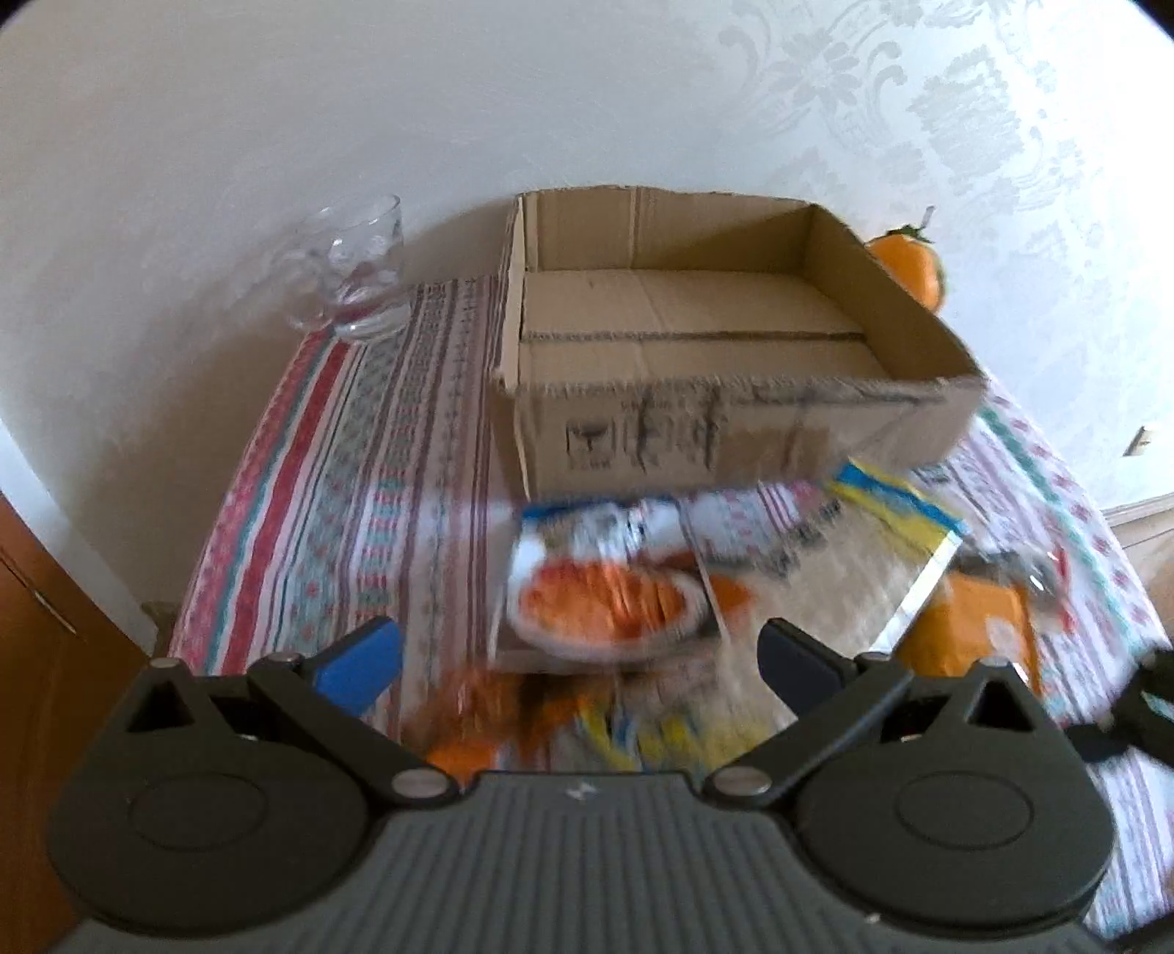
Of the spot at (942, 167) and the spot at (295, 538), the spot at (295, 538) is lower.
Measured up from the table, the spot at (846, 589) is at 3.3 cm.
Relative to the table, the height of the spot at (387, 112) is 16.2 cm.
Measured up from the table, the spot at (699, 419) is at 5.2 cm.
